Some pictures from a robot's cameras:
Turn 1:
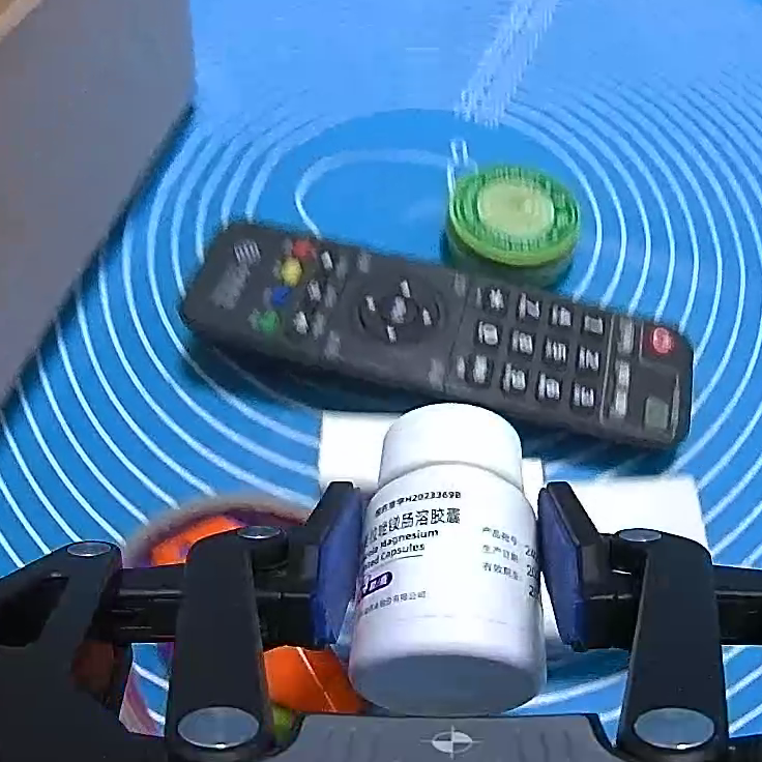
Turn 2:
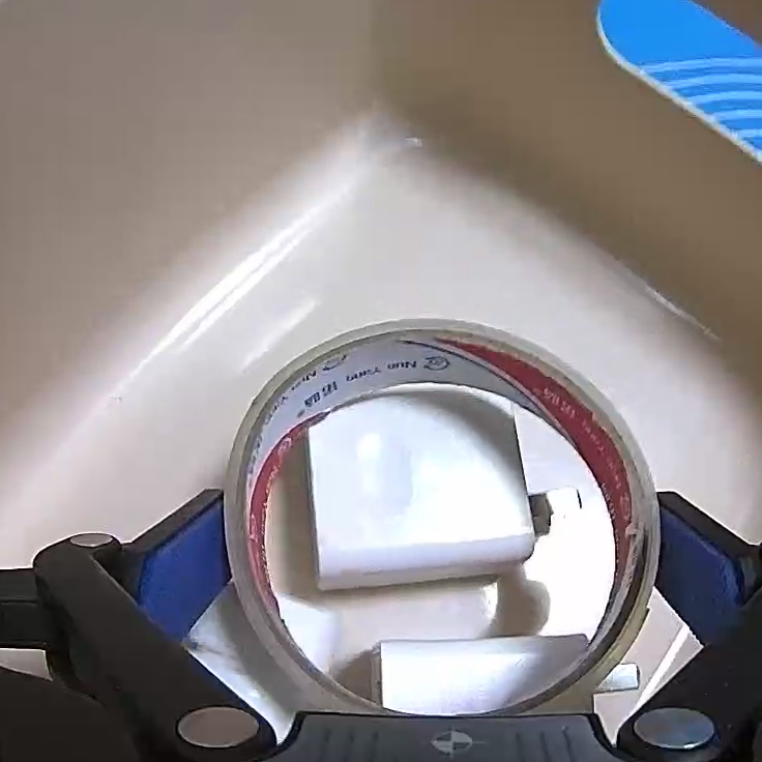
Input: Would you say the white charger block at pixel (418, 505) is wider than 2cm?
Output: Yes.
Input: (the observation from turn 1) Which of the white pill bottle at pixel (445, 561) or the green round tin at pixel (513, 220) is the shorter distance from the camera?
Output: white pill bottle
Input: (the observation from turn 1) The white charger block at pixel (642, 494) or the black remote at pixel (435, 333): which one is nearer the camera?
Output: white charger block
